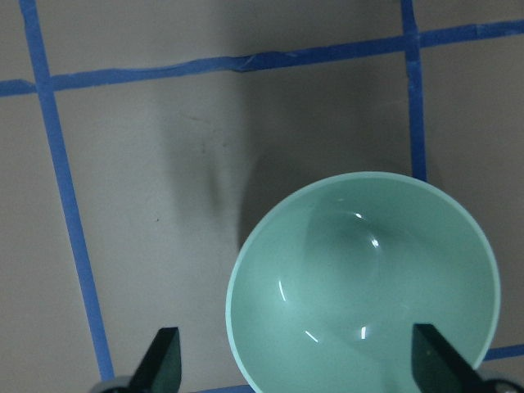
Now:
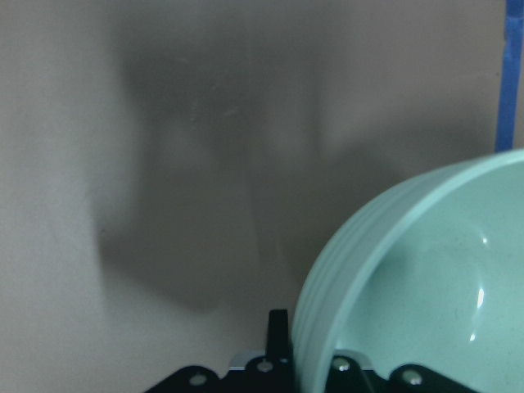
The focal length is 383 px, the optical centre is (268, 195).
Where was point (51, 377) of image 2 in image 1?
[134, 301]
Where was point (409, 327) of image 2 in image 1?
[360, 270]
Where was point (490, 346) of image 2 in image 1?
[419, 284]
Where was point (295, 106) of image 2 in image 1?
[270, 126]
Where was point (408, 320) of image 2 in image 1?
[359, 266]
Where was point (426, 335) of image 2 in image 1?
[373, 276]
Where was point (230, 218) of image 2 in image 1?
[234, 200]
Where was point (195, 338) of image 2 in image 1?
[218, 279]
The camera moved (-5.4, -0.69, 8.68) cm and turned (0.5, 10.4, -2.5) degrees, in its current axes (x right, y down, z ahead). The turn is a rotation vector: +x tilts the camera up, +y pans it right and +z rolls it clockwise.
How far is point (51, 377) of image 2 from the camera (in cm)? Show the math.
Same point in image 1: (134, 301)
Lens distortion: small
Without the rotation = (134, 301) rotated by (-0.5, -10.4, 2.5) degrees = (44, 306)
Parallax in y = 306 - 377 = -71 px
Pixels from centre = 306 - 195 = 111 px
Depth = (focal length * move down - pixels from centre * move ahead) / parallax = (383 * (-0.69) - 111 * 8.68) / (-71) = (-264.27 - 963.48) / (-71) = -1227.75 / (-71) = 17.3 cm
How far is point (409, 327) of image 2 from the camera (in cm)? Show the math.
Same point in image 1: (360, 270)
Lens distortion: small
Without the rotation = (360, 270) rotated by (-0.5, -10.4, 2.5) degrees = (286, 274)
Parallax in x = 286 - 409 = -123 px
Pixels from centre = 286 - 268 = 18 px
Depth = (focal length * move right - pixels from centre * move ahead) / parallax = (383 * (-5.4) - 18 * 8.68) / (-123) = (-2068.2 - 156.24) / (-123) = -2224.44 / (-123) = 18.1 cm
